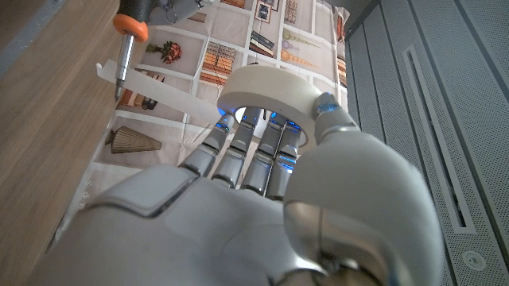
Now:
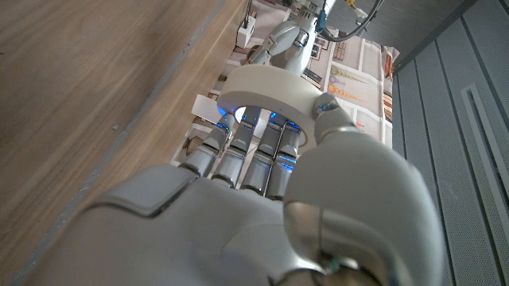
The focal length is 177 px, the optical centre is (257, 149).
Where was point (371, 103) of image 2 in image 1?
[326, 69]
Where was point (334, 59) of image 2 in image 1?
[285, 21]
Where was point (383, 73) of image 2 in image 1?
[336, 36]
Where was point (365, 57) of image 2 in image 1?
[317, 19]
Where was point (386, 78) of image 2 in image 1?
[339, 41]
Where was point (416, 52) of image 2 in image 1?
[364, 15]
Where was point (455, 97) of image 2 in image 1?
[398, 58]
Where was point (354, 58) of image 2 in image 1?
[306, 20]
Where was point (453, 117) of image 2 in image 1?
[397, 78]
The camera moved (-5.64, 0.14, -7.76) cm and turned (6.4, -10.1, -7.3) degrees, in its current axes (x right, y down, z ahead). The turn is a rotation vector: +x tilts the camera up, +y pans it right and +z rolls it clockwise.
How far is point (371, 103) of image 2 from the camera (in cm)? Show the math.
Match in image 1: (326, 69)
Lens distortion: small, but non-square pixels can throw off triangulation
Depth ≈ 87.4 cm
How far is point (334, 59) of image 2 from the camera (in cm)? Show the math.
Match in image 1: (285, 21)
Lens distortion: small, but non-square pixels can throw off triangulation
Depth ≈ 93.7 cm
